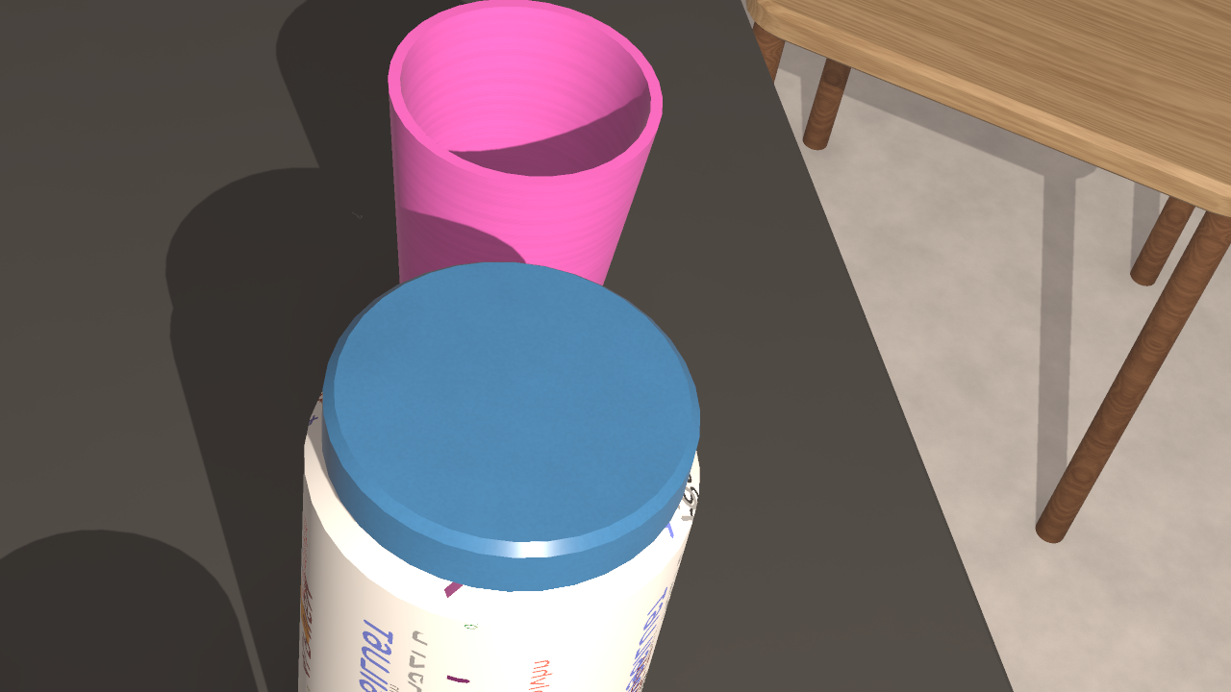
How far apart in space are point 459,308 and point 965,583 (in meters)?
0.217

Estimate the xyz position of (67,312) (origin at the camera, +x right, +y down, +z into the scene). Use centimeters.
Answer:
(-15.9, -1.0, 53.7)

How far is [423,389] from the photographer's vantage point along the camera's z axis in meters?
0.347

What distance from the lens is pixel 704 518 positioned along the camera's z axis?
0.522 meters

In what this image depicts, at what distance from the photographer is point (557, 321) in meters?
0.363

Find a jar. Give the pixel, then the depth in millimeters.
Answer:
(494,488), 335 millimeters

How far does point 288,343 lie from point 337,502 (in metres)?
0.201

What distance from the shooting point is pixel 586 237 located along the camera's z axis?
0.465 meters

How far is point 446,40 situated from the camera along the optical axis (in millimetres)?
480

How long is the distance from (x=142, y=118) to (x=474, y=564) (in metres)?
0.312

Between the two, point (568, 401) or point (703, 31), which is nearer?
point (568, 401)

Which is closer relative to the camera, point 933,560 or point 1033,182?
point 933,560

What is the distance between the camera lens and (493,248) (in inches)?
18.13

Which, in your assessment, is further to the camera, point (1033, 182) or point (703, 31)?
point (1033, 182)

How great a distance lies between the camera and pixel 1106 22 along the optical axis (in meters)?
1.489

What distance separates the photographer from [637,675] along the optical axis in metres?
0.387

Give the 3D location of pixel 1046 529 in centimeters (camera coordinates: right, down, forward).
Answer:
(39.8, 16.9, 171.1)

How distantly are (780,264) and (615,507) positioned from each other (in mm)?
267
